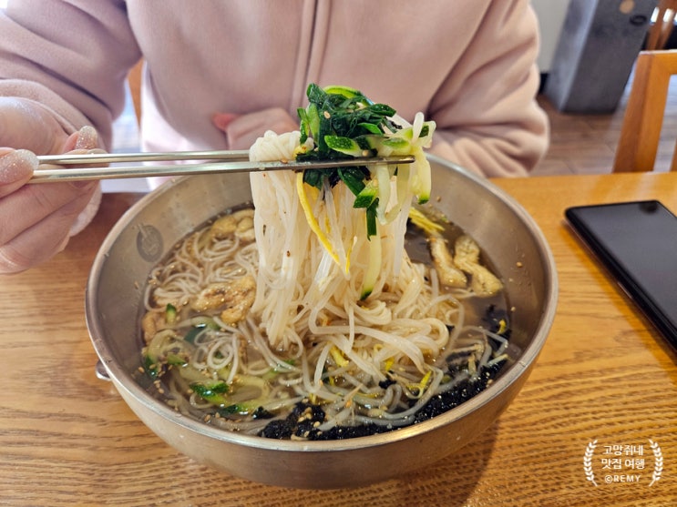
The metal chopsticks seen at (179, 170) measures 0.8 cm across.
The range from the camera to the metal chopsticks seen at (179, 170) is 25.3 cm.
